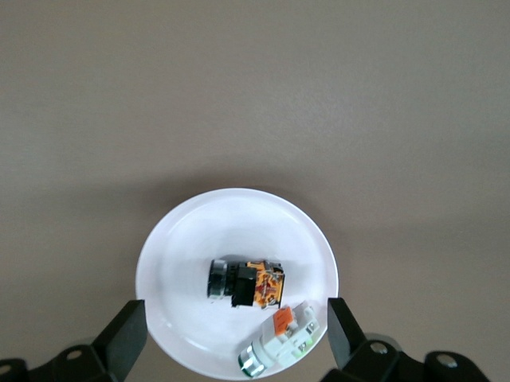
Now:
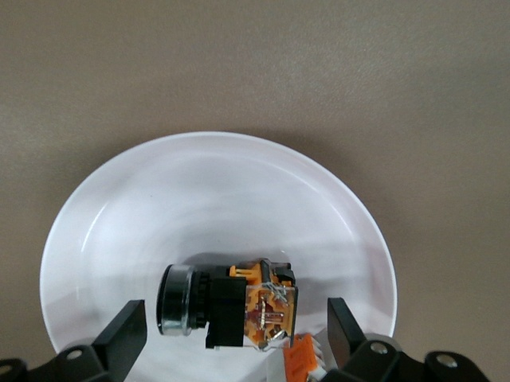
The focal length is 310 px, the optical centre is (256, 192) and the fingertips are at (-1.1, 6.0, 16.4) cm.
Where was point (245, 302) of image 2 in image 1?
[255, 281]
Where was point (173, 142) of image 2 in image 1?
[220, 192]
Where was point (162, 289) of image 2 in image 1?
[211, 271]
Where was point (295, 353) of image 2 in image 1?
[280, 317]
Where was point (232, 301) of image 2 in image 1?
[248, 280]
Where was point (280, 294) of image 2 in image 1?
[275, 277]
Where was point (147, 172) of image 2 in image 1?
[203, 207]
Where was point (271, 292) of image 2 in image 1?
[270, 275]
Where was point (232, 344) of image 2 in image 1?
[247, 304]
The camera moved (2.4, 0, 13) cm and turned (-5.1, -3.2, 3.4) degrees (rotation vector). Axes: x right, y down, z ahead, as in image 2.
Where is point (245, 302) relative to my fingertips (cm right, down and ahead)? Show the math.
In image 1: (255, 281)
Lens distortion: small
Without the rotation = (255, 281) rotated by (5.1, 3.2, -3.4) degrees = (277, 251)
Parallax in y = 251 - 302 = -51 px
Pixels from centre = 251 - 192 = 59 px
Depth = (focal length × move down - pixels from centre × move ahead) / parallax = (310 × 0 - 59 × 13) / (-51) = (0 - 767) / (-51) = -767 / (-51) = 15.0 cm
Right of the camera = (x - centre x) × depth / focal length = (245 - 256) × 15.0 / 310 = -0.5 cm
Down from the camera = (y - centre y) × depth / focal length = (302 - 192) × 15.0 / 310 = 5.3 cm
Offset = (right, down, depth) - fingertips = (-0.5, 5.3, 15.0) - (-1.1, 6.0, 16.4) = (0.6, -0.7, -1.4) cm
Between the fingers? yes
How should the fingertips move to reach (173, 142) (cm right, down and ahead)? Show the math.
In image 1: (220, 192)
Lens distortion: small
Without the rotation = (220, 192) rotated by (5.1, 3.2, -3.4) degrees = (237, 166)
Parallax in x = 237 - 173 = 64 px
Pixels from centre = 237 - 256 = -19 px
Depth = (focal length × move right - pixels from centre × move ahead) / parallax = (310 × 2.4 - (-19) × 13) / 64 = (744 - (-247)) / 64 = 991 / 64 = 15.5 cm
Right of the camera = (x - centre x) × depth / focal length = (173 - 256) × 15.5 / 310 = -4.2 cm
Down from the camera = (y - centre y) × depth / focal length = (142 - 192) × 15.5 / 310 = -2.5 cm
Offset = (right, down, depth) - fingertips = (-4.2, -2.5, 15.5) - (-1.1, 6.0, 16.4) = (-3.1, -8.5, -0.9) cm
Between the fingers? no
